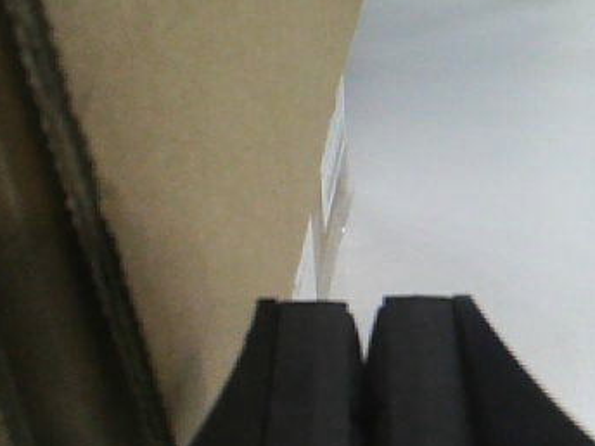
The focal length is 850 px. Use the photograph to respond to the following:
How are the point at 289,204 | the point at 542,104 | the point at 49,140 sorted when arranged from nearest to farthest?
the point at 49,140, the point at 289,204, the point at 542,104

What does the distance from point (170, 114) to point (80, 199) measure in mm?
26

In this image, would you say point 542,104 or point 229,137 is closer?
point 229,137

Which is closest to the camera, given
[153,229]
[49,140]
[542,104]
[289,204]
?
[49,140]

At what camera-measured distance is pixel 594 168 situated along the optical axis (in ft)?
1.38

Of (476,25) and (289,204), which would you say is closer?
(289,204)

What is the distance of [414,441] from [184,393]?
0.180 ft

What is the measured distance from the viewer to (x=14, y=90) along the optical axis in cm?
8.8

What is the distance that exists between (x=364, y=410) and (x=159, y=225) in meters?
0.04

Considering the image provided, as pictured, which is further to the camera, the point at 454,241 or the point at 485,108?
the point at 485,108

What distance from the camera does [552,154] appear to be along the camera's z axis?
0.43m

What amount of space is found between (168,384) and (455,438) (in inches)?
2.01

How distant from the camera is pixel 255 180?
0.17 m

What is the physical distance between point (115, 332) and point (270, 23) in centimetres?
8.8

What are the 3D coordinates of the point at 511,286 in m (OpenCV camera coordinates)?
(0.089, 0.026, 0.363)

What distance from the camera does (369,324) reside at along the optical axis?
0.35 m

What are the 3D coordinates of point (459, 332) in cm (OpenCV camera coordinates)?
(1.9, 1.3, 10.1)

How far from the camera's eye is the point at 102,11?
0.10m

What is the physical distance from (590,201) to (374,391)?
336 millimetres

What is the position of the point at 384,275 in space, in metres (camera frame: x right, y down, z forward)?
(0.038, 0.023, 0.374)

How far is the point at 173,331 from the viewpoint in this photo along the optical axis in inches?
4.95

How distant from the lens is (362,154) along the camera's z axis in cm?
44.7

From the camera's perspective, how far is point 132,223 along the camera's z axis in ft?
0.36
